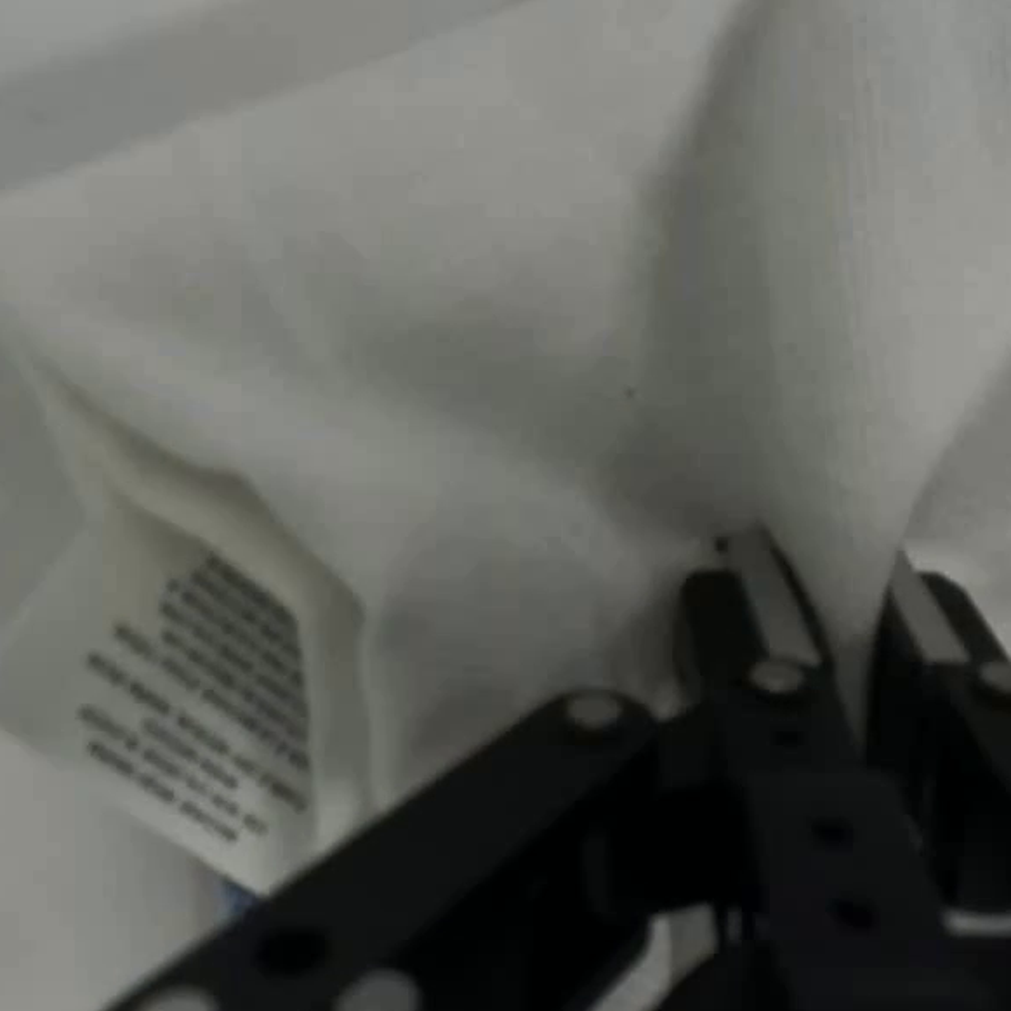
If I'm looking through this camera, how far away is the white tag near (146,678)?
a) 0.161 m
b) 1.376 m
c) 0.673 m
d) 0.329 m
a
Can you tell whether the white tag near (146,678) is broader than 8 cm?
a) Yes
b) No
b
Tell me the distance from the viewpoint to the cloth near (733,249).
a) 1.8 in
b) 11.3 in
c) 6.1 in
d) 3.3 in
c
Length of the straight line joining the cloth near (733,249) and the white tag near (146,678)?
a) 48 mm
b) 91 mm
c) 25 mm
b
